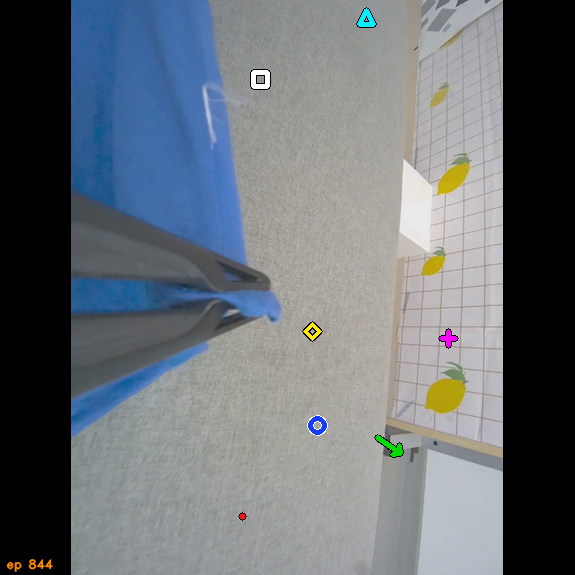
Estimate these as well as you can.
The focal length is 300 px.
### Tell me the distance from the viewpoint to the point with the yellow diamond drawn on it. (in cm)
roughly 23.7 centimeters

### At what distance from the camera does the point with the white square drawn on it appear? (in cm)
roughly 22.4 centimeters

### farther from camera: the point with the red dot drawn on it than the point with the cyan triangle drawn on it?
no

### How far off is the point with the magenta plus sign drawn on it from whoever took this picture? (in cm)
roughly 72.2 centimeters

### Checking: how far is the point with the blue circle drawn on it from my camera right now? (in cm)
roughly 23.5 centimeters

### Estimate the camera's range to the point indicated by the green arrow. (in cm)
roughly 90.3 centimeters

